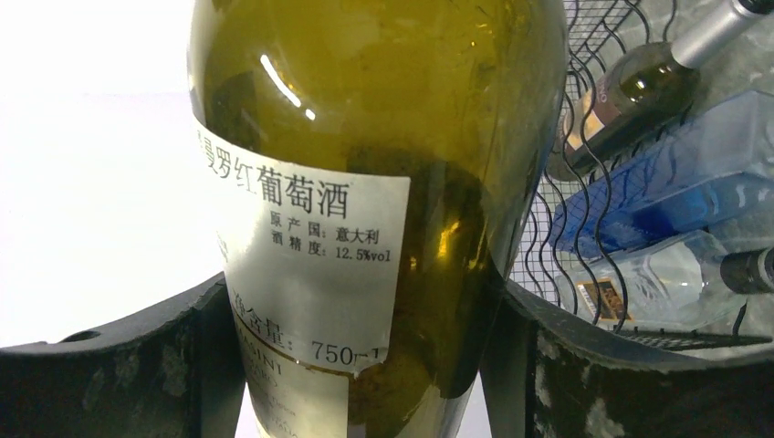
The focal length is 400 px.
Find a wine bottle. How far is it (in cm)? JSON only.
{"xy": [377, 105], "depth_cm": 5.6}
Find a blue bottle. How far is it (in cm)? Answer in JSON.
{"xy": [697, 180], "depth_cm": 27.8}
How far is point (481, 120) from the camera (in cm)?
6.1
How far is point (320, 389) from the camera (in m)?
0.084
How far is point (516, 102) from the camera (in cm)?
6.3
